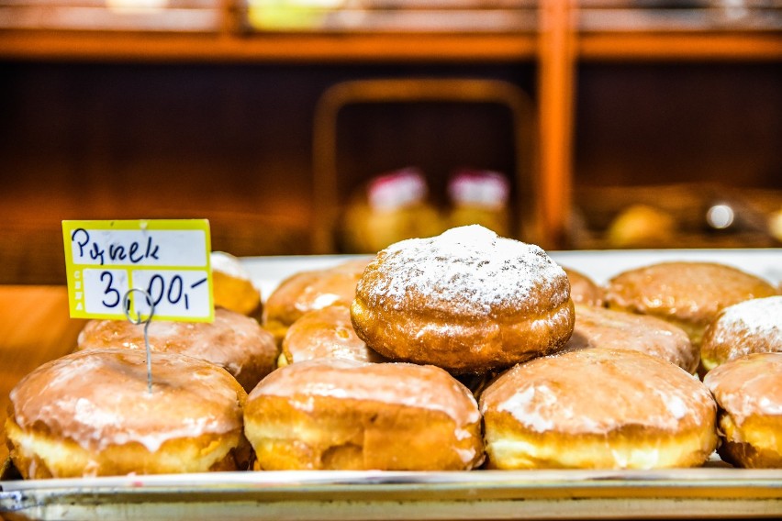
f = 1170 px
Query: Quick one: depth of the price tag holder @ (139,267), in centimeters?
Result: Approx. 48.9 centimeters
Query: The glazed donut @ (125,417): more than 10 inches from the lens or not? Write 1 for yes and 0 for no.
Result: 1
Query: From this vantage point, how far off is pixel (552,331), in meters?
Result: Approx. 0.509 meters
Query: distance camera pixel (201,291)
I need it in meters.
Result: Approx. 0.487 meters
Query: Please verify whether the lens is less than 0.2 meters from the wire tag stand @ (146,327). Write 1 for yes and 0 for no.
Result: 0
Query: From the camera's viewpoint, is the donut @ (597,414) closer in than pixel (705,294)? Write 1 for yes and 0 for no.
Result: 1
